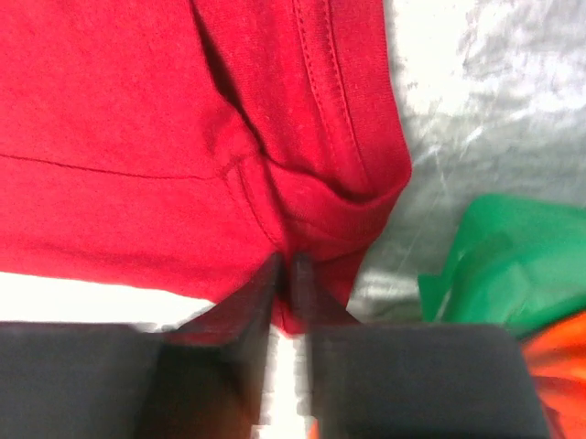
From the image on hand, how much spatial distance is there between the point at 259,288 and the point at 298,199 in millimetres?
45

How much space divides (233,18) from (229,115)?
3.2 centimetres

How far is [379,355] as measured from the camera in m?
0.032

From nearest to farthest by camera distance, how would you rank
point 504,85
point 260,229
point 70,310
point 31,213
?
1. point 504,85
2. point 260,229
3. point 31,213
4. point 70,310

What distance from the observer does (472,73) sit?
11.4 cm

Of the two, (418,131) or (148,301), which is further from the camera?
(148,301)

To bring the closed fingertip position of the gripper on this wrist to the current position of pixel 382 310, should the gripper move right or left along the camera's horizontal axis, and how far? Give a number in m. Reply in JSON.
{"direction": "right", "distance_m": 0.043}

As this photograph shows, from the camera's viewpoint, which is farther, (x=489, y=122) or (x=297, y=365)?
(x=297, y=365)

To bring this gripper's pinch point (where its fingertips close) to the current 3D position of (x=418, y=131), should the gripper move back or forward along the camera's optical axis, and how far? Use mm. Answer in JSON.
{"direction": "back", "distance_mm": 24}

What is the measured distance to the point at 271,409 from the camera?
0.215 m

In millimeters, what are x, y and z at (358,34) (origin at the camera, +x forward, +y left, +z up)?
(113, -18, 58)

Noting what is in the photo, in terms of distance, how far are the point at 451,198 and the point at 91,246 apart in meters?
0.166

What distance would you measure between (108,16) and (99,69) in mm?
19

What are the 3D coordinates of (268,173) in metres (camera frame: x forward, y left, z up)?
(0.139, 0.012, 0.017)

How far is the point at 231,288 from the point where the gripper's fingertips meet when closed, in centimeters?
3.5

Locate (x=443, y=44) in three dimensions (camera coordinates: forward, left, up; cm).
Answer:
(11.2, -4.5, 5.5)

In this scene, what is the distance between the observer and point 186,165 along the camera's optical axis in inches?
5.65

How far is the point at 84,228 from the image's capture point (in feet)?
0.558

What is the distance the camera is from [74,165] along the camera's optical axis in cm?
15.5

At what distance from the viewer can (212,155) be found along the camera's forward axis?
5.45 inches

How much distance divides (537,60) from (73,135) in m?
0.171

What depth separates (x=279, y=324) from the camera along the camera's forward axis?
15.7 cm

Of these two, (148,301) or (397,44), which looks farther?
(148,301)

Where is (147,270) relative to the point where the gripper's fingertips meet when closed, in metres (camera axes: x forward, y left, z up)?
(0.023, 0.068, -0.007)

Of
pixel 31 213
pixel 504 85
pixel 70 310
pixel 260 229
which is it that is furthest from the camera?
pixel 70 310

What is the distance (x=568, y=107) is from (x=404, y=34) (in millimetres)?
57

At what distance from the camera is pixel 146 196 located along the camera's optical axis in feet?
0.510
